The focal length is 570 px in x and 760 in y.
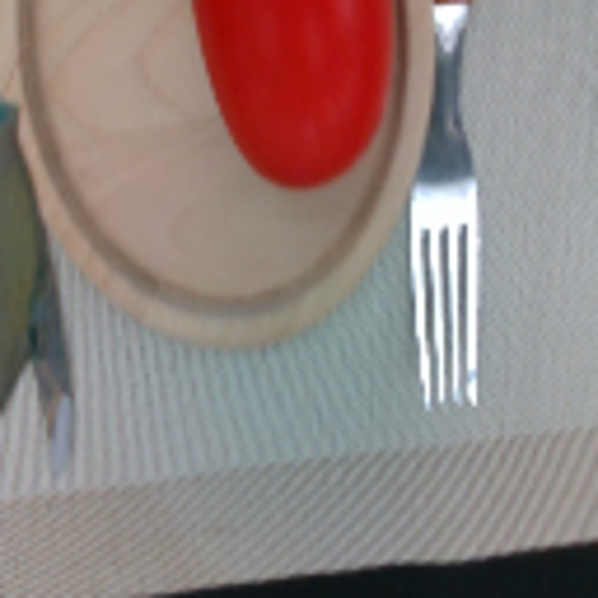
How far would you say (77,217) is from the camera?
157 mm

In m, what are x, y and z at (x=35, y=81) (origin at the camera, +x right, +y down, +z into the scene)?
(-0.068, -0.043, 0.148)

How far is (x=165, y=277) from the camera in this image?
6.46 inches

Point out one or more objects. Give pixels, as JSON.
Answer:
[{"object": "ball", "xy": [291, 81]}, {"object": "plate", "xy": [198, 245]}]

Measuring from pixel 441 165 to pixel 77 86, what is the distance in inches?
3.80

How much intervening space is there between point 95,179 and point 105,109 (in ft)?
0.048

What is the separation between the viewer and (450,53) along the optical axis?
0.142 m

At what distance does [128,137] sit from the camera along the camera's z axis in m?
0.154

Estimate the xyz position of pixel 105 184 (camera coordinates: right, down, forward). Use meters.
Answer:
(-0.053, -0.025, 0.157)

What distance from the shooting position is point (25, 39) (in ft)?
0.472

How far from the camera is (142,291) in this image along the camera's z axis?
0.536 ft

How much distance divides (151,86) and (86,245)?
3.8 centimetres

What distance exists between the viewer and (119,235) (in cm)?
16.1

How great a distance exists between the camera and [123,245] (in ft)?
0.531
